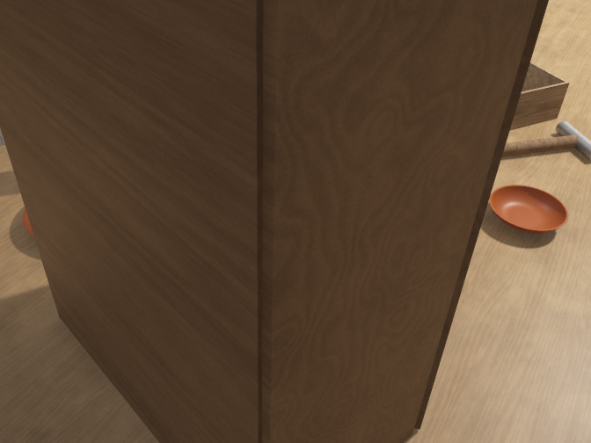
[request] which is deeper the bowl at (528,208) or the spot at pixel (197,95)
[reply] The bowl at (528,208) is the more distant one.
[request] Which one's further back, the spot at pixel (413,407) or the hammer at (557,143)?
[reply] The hammer at (557,143), by depth.
[request] Estimate depth: the spot at pixel (3,187).
[reply] Around 0.999 m.
[request] What's the z-distance of the spot at pixel (398,418) from the camera?
[reply] 0.600 m, roughly.
[request] So how far away from us is the spot at pixel (389,410) in this picture?
[reply] That's 0.564 m.
[request] Which of the spot at pixel (448,231) and the spot at pixel (138,407) is at the greater distance from the camera?
[reply] The spot at pixel (138,407) is more distant.
[request] Judging from the image, how far is the hammer at (557,143) from the bowl at (528,208)?
[reply] Looks like 0.217 m.
